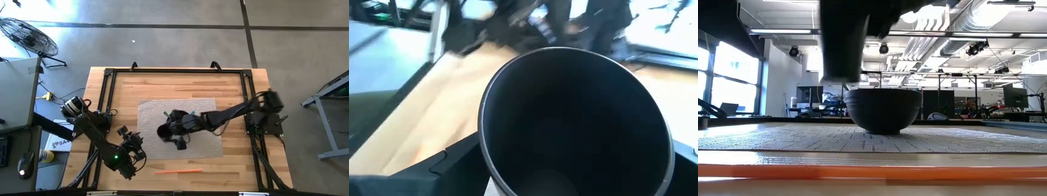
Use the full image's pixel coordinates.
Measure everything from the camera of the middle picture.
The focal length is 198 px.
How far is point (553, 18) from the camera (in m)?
0.21
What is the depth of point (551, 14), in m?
0.21
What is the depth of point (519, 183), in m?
0.14
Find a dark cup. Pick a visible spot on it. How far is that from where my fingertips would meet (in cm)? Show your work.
Where the fingertips would meet: at (565, 132), depth ≈ 10.9 cm
Dark cup: at (576, 128), depth ≈ 12.9 cm
Forward = object depth − fingertip depth = 12.9 − 10.9 = 2.0 cm
Right of the fingertips ≈ 1.0 cm
Down from the fingertips ≈ 0.1 cm
Straight-line distance = √(forward² + right² + down²) = √(2.0² + 1.0² + 0.1²) = 2.2 cm
